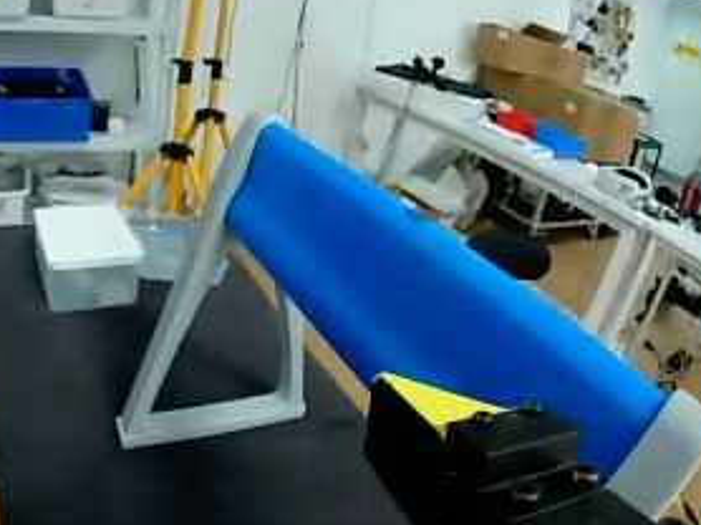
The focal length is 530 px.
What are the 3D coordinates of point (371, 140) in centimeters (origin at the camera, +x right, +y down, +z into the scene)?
(13.5, -68.2, 297.6)

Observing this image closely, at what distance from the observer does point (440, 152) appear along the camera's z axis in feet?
10.78

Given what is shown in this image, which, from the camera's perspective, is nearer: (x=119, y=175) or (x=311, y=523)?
(x=311, y=523)

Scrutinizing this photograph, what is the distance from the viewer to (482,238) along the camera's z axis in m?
1.48

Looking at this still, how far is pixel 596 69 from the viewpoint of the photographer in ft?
13.21

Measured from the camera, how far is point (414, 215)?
22.6 cm

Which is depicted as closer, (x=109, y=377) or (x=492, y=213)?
(x=109, y=377)

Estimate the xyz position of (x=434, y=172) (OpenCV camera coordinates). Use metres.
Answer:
(0.542, -0.538, 3.288)

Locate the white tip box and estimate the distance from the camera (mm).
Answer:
(92,256), 501 mm

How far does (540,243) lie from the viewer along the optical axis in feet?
5.11

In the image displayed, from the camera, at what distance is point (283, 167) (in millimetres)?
289

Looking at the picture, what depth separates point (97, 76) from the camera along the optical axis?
1.99 meters

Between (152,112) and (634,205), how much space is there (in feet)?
6.01

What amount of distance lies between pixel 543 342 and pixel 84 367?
0.42m

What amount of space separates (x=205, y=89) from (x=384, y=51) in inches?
44.71

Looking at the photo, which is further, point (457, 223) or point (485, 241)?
point (457, 223)

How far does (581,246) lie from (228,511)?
342.6cm

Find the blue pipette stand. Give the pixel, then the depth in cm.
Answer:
[427,299], 20.4 cm

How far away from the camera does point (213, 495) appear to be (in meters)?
0.37
